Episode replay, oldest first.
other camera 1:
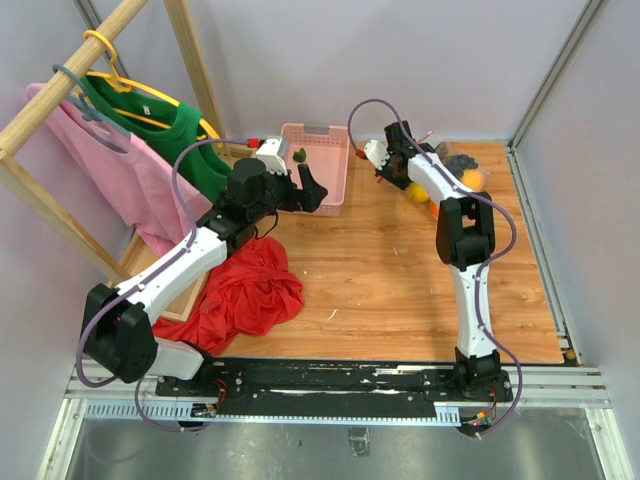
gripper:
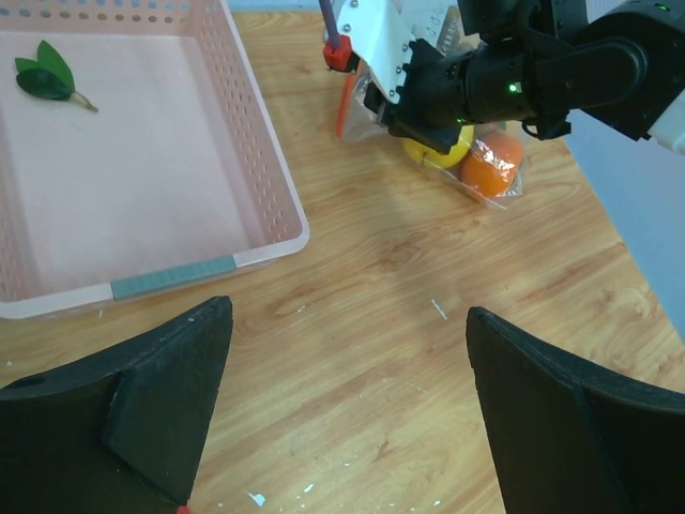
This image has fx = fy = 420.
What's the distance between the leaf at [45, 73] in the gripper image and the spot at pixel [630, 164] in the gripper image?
~772mm
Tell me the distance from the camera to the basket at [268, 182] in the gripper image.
Roughly 370mm from the viewpoint.
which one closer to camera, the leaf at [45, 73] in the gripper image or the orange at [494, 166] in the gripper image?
The leaf is in front.
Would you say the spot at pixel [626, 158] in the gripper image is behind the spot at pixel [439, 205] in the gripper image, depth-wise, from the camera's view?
Yes
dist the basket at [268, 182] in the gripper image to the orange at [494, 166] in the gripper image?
It's about 260mm.
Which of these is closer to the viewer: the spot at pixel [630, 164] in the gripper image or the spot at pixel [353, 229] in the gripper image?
The spot at pixel [353, 229] in the gripper image, it seems.
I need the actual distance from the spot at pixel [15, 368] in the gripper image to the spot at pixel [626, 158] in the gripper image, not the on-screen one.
They're about 812mm apart.
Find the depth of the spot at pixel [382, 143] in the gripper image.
507mm or so.
